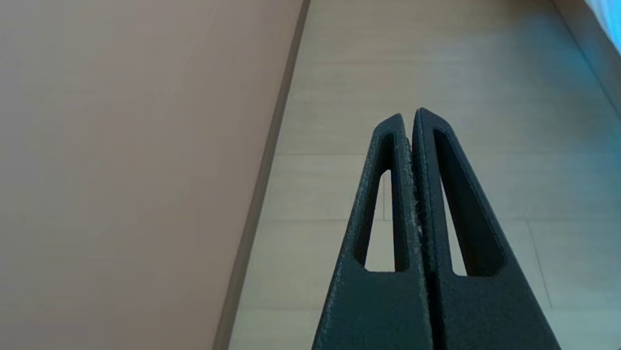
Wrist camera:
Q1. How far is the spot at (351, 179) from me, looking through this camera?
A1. roughly 1.058 meters

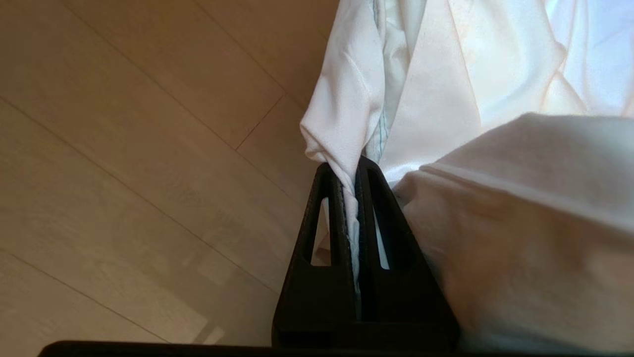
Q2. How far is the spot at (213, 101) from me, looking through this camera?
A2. roughly 0.706 meters

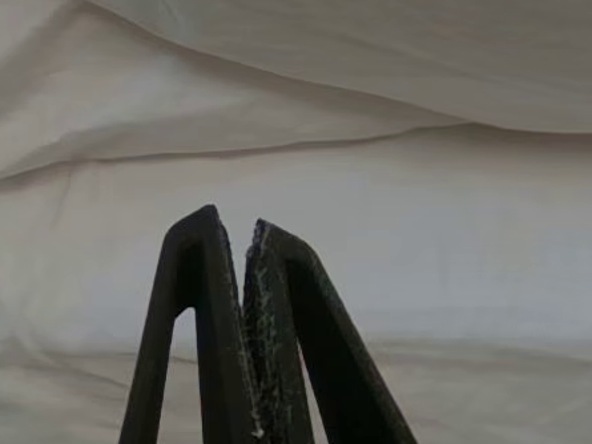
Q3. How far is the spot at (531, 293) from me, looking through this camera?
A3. roughly 0.361 meters

